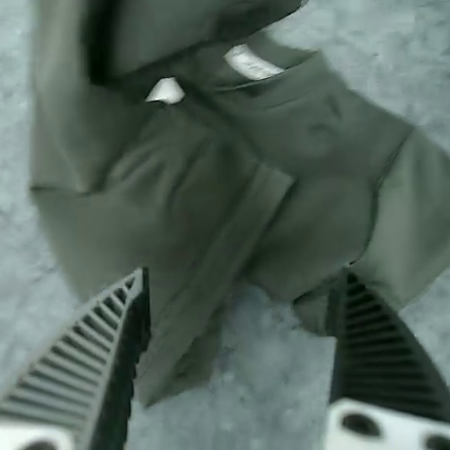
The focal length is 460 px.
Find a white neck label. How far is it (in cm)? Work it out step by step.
Position in the image: (240, 57)
Edges: (229, 50), (270, 76)
Size in the image = sqrt((270 - 229)**2 + (76 - 50)**2) = 49 px
True size ~ 3.1 cm
Distance from the camera = focal length * true size / size in the image = 460 * 3.1 / 49 = 29.1 cm
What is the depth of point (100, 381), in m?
0.088
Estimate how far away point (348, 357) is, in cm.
9.2
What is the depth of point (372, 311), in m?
0.107
